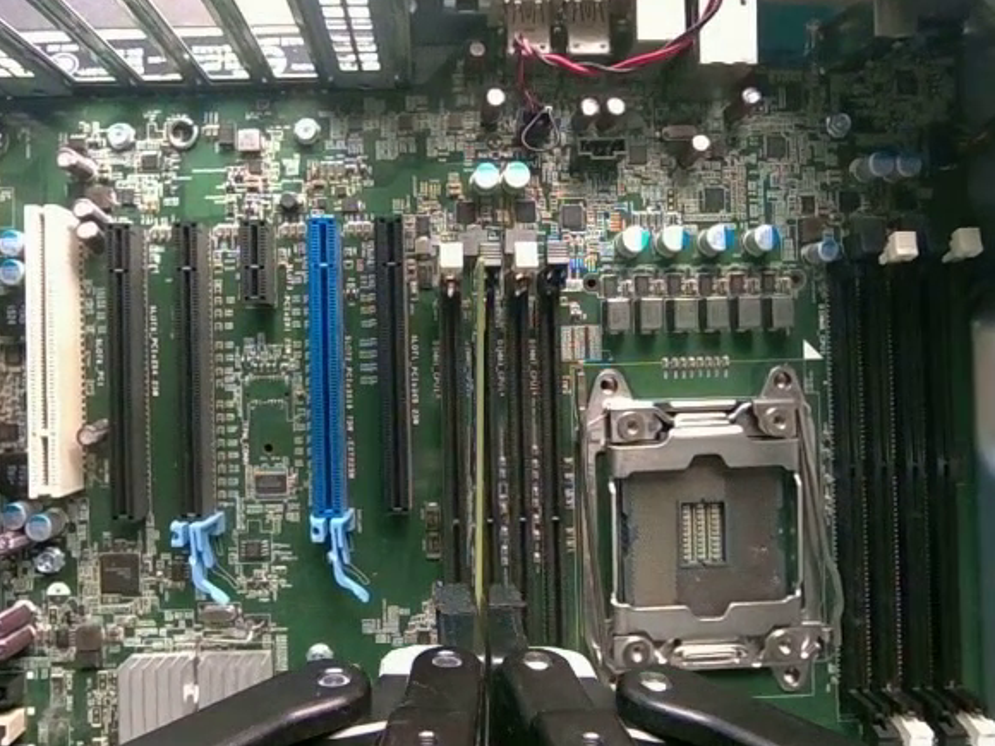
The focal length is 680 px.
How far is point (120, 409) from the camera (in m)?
0.20
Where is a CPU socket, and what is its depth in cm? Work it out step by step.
Position in the image: (704, 530)
Edges: (702, 400), (706, 668)
Size in pixels = sqrt((706 - 702)^2 + (668 - 400)^2) = 268 px
Real size: about 8.4 cm
Depth = focal length * real size / size in pixels = 680 * 8.4 / 268 = 21.3 cm
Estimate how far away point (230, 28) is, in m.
0.18
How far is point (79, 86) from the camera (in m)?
0.21
